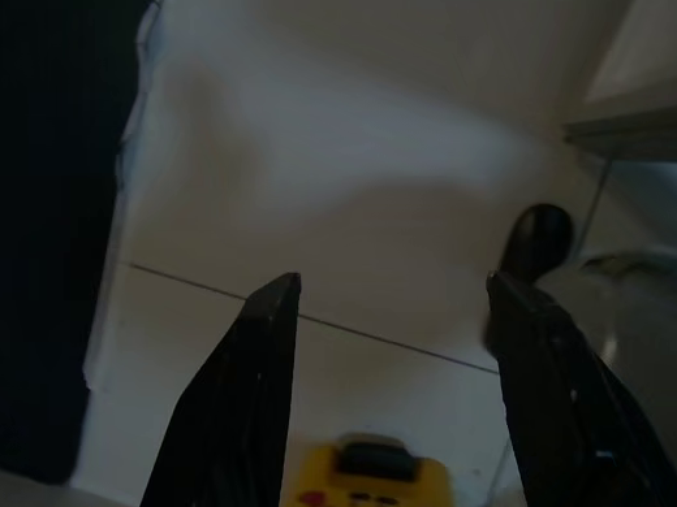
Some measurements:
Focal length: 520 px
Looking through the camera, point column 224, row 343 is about 8.6 centimetres away.
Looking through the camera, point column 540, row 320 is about 8.5 centimetres away.
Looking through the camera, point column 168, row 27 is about 54.0 centimetres away.
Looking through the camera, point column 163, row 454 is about 7.3 centimetres away.
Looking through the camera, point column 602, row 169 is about 51.7 centimetres away.
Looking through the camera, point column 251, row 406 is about 7.6 centimetres away.
